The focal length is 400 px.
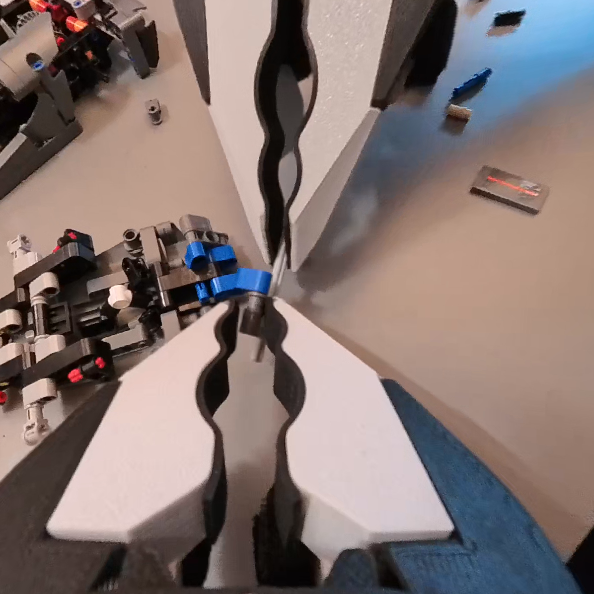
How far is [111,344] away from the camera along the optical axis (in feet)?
0.56

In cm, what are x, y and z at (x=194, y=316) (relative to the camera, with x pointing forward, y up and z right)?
(17.8, -1.0, -4.8)

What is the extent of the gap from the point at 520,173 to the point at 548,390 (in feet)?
0.37

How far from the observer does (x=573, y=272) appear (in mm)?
196

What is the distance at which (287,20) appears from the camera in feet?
0.48

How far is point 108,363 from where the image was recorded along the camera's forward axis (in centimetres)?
15.2

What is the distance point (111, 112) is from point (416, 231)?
199 mm

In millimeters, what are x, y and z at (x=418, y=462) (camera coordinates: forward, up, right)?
(74, -31, 22)

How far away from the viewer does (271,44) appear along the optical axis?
5.63 inches

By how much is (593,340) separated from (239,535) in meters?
0.17

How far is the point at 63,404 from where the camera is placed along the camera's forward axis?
166 mm

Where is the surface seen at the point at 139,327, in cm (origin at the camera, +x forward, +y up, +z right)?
(17.3, -1.5, -7.2)

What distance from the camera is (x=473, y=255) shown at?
20.2 cm

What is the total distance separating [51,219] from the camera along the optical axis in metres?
0.22

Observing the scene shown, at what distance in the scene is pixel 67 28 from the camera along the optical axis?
0.28 m
